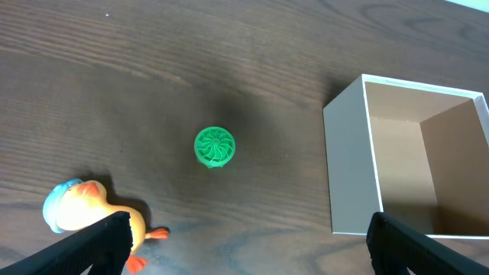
1. Wiping the photo from its left edge toward its right edge, which gets reached sooner, the green round toy located at (x=215, y=144) or the yellow duck toy located at (x=75, y=207)?
the yellow duck toy
2. In a left-right flipped copy of this picture, which side would the yellow duck toy located at (x=75, y=207) be on relative to the green round toy located at (x=215, y=144), left or right?
right
